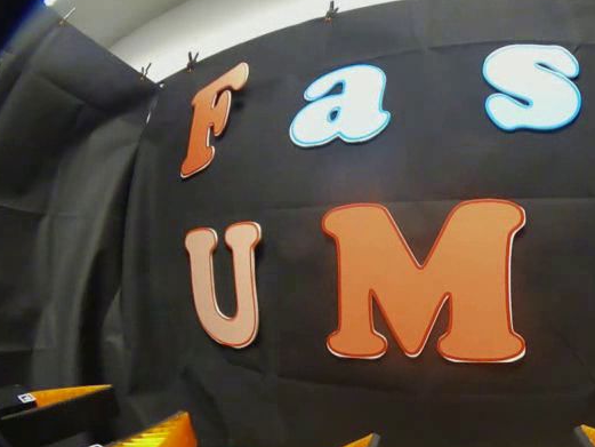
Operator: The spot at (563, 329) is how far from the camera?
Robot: Approx. 43.6 centimeters
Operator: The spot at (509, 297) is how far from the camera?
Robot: Approx. 48.6 centimeters
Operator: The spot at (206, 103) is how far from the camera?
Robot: Approx. 103.7 centimeters
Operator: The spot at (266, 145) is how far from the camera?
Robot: Approx. 83.9 centimeters
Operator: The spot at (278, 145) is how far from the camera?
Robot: Approx. 82.0 centimeters
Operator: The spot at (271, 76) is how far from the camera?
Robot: Approx. 91.6 centimeters
